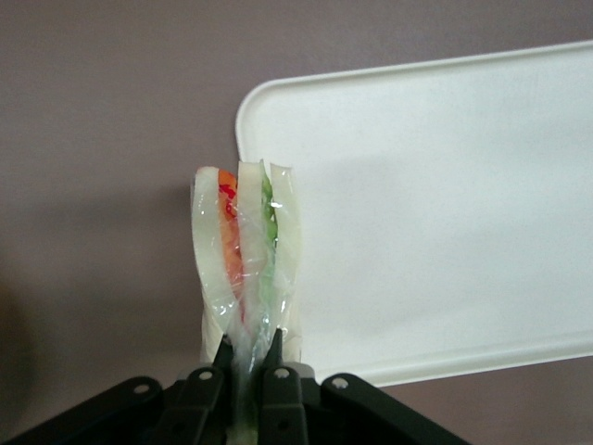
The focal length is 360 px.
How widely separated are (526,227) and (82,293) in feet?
1.246

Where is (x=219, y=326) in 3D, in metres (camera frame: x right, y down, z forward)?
(-0.032, 0.040, 0.143)

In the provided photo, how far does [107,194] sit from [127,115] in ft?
0.206

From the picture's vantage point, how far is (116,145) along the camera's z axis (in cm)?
27.1

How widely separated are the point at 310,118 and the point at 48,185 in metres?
0.209

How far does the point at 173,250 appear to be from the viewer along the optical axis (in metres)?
0.293

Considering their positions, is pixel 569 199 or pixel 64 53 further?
pixel 569 199

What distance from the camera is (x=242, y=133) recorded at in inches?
10.74

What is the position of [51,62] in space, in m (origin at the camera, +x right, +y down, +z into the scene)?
(-0.177, -0.118, 0.255)

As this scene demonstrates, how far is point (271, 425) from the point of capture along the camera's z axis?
0.085 meters

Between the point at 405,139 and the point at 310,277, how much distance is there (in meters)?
0.135

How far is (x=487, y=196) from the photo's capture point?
29.6cm

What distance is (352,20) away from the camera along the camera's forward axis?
260 mm

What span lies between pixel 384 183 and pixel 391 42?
104 mm

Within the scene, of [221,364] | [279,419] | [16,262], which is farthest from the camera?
[16,262]

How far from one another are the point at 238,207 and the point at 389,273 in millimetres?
191

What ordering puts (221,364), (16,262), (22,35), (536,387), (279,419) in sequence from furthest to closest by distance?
(536,387)
(16,262)
(22,35)
(221,364)
(279,419)

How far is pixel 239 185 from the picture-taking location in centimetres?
16.0

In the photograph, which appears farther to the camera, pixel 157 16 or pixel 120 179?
pixel 120 179

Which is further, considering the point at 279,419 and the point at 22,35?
the point at 22,35

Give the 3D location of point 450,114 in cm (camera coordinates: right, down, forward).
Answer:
(11.8, -8.8, 27.9)

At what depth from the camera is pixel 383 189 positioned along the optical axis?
290mm

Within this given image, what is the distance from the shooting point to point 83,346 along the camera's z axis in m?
0.309
